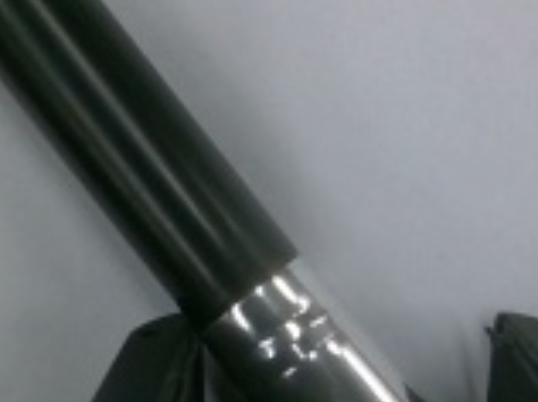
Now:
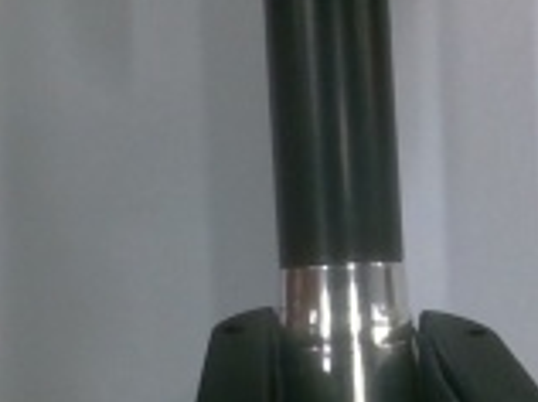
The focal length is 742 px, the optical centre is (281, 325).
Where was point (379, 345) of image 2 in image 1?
moved
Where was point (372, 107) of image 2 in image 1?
moved
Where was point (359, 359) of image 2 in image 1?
moved
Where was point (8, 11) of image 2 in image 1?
out of view
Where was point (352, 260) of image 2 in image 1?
moved
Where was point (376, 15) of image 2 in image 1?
moved
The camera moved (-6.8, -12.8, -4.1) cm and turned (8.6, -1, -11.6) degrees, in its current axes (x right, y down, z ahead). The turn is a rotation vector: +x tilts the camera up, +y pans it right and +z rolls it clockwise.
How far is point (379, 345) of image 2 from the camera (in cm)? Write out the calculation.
Match in image 1: it moved, so can't triangulate
Estimated depth ≈ 8.6 cm
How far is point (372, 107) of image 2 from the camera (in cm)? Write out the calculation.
Match in image 1: it moved, so can't triangulate
Estimated depth ≈ 8.4 cm
